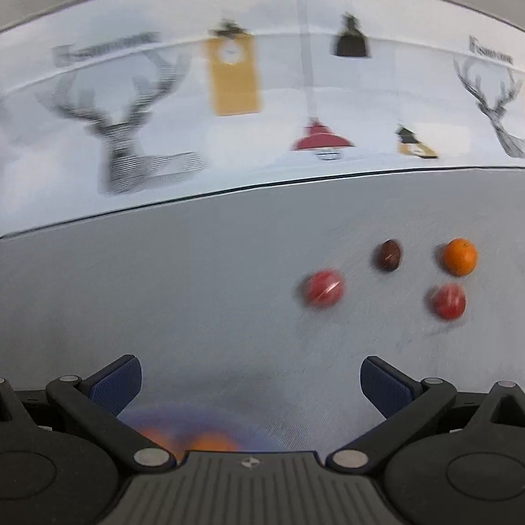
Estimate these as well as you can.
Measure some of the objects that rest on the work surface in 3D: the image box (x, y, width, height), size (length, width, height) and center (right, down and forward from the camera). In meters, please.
1. red apple: [431, 283, 35, 37]; [0.029, 0.028, 0.021]; [0.170, 0.036, 0.274] m
2. red apple: [305, 270, 40, 37]; [0.032, 0.025, 0.019]; [0.053, 0.022, 0.283] m

